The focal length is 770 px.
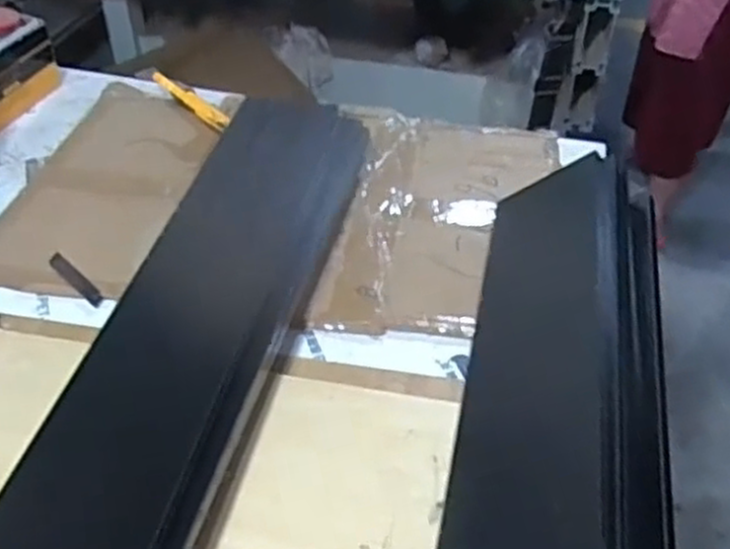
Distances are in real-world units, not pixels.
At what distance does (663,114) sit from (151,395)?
173.7 cm

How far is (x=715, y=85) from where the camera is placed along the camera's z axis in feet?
6.083

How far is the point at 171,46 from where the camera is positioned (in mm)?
2098

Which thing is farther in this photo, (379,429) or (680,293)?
(680,293)

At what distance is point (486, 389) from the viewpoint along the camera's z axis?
607 mm

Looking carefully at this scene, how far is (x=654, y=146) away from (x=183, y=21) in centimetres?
131.1

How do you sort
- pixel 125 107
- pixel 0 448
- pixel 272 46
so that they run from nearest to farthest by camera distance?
pixel 0 448, pixel 125 107, pixel 272 46

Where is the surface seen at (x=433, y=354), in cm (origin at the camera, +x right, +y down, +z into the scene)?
(6.5, 7.6, 73.6)

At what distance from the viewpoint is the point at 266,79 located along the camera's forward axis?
2261 millimetres

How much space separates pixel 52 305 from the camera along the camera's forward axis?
787mm

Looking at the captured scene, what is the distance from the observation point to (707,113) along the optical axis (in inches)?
75.36

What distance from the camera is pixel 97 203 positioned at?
0.913 m

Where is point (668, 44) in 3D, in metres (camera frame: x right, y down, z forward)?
(0.740, -0.559, 1.889)

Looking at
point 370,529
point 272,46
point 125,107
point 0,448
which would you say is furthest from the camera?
point 272,46

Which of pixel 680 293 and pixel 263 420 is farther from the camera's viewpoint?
pixel 680 293

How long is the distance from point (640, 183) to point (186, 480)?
194.1 centimetres

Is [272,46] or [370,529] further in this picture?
[272,46]

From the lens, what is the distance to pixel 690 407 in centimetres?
173.4

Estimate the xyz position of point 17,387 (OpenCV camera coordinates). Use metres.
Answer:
(-0.312, 0.101, 0.695)

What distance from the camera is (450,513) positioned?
1.698ft

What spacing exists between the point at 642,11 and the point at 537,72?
2.599ft

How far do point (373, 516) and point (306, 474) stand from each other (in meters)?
0.064

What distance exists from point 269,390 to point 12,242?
0.376 meters
